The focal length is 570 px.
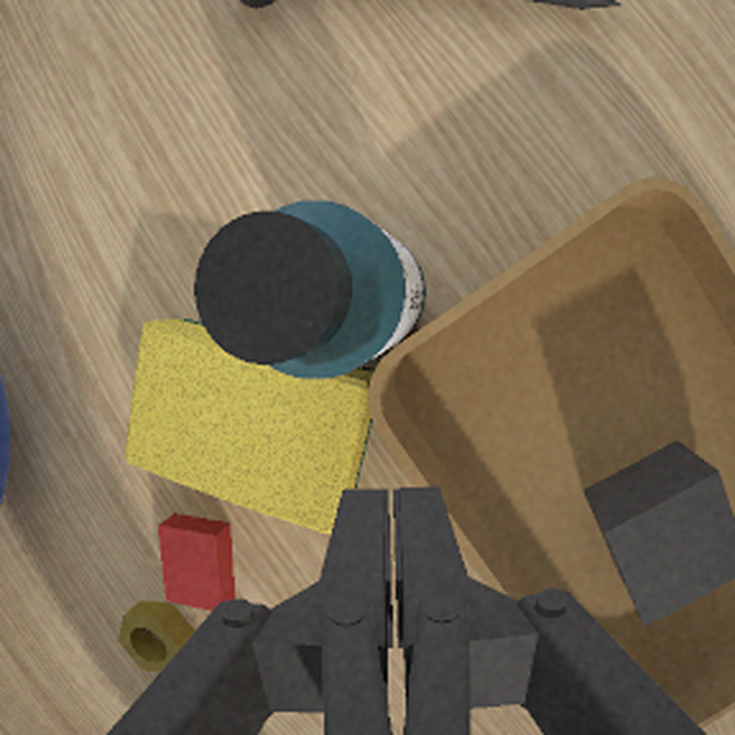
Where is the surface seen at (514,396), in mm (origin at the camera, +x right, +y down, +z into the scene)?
(54, 11, 206)

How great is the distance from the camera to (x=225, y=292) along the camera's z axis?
0.109 m

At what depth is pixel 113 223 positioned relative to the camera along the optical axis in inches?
9.08

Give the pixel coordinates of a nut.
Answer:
[146, 641]

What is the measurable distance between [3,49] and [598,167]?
12.19 inches

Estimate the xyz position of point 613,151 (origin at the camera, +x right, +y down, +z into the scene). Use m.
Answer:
(0.094, -0.080, 0.190)

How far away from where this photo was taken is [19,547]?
0.266 metres

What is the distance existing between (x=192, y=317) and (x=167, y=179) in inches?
2.39

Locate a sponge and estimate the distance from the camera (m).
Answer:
[246, 427], 0.196 m

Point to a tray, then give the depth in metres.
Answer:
(611, 399), 0.199 metres

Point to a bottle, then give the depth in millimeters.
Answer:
[302,289], 106 millimeters

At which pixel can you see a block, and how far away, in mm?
(667, 529), 160 mm

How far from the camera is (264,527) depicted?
0.234m

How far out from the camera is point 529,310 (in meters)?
0.201

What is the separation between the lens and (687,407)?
194 millimetres

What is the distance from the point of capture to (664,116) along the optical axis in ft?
0.603

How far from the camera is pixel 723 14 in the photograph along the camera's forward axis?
17.1 cm
